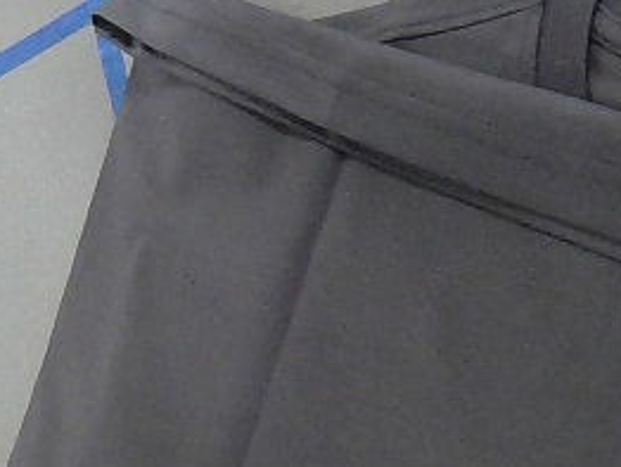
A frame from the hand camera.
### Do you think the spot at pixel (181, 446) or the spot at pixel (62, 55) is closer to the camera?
the spot at pixel (181, 446)

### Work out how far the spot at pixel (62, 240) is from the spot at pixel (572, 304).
20 centimetres

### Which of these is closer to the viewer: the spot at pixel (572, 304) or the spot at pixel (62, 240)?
the spot at pixel (572, 304)

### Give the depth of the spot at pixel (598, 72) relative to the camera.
35 centimetres

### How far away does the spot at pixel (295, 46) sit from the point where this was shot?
39 centimetres

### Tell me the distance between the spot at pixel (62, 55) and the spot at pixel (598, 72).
21 centimetres

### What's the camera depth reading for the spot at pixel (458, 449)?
34 centimetres

